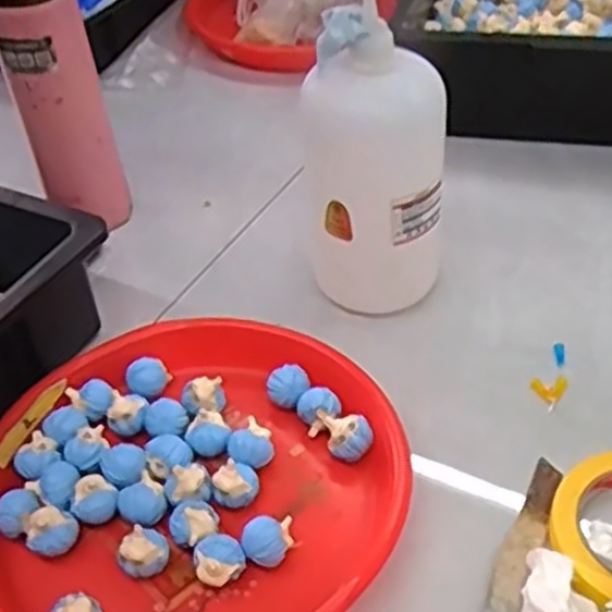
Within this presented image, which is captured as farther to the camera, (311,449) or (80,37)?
(80,37)

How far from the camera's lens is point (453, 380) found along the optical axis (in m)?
0.547

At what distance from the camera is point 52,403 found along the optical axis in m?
0.541

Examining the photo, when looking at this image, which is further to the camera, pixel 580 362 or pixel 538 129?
pixel 538 129

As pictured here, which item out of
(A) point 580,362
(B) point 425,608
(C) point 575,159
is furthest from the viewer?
(C) point 575,159

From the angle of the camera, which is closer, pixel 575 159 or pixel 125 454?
pixel 125 454

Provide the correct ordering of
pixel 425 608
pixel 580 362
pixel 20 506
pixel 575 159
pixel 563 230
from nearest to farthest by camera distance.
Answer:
pixel 425 608, pixel 20 506, pixel 580 362, pixel 563 230, pixel 575 159

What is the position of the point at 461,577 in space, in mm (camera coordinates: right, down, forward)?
(86, 150, 451)

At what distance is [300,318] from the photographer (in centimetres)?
60.9

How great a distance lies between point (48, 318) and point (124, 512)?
0.142m

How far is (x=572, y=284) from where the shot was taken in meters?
0.624

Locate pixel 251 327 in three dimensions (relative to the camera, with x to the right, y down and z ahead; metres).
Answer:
(-0.037, 0.014, 0.557)

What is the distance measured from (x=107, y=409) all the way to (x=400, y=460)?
19.1cm

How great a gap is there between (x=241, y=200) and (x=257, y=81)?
19.5 centimetres

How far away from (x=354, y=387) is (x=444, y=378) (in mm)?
69

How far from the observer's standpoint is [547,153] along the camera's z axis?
0.746 meters

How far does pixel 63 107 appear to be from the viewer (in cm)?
63.1

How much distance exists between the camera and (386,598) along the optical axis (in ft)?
1.442

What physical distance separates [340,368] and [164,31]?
553 mm

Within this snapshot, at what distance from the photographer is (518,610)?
426 millimetres

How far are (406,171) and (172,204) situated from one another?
0.853 feet

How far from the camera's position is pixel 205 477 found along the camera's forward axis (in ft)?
1.596

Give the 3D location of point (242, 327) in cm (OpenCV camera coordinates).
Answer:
(-4.2, 1.4, 55.5)
